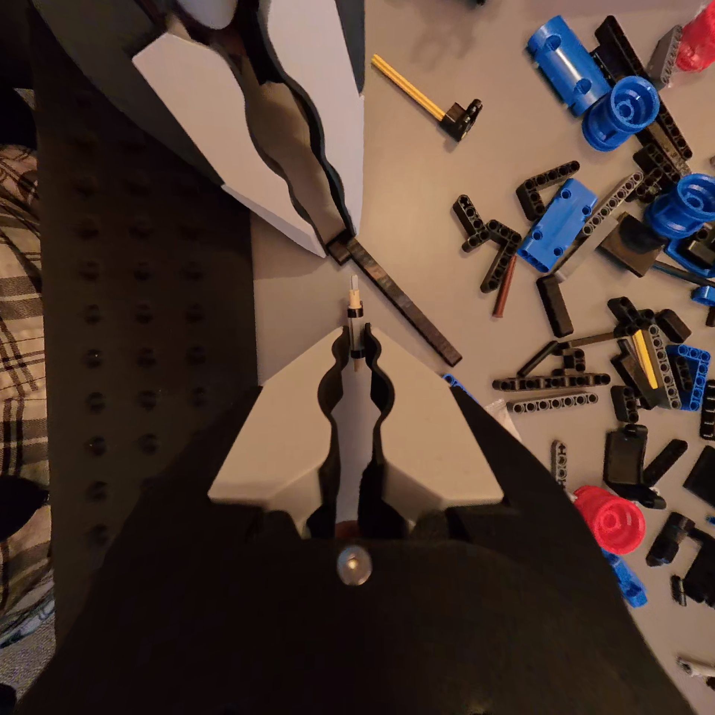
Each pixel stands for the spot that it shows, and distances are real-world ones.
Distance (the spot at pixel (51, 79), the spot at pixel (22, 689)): 793 mm.
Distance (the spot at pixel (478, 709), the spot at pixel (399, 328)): 157 mm.
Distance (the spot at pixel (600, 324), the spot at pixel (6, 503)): 342 mm.
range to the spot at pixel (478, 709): 37 mm.
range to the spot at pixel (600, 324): 192 mm.
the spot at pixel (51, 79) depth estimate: 148 mm.
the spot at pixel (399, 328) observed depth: 182 mm.
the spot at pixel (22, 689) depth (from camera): 454 mm.
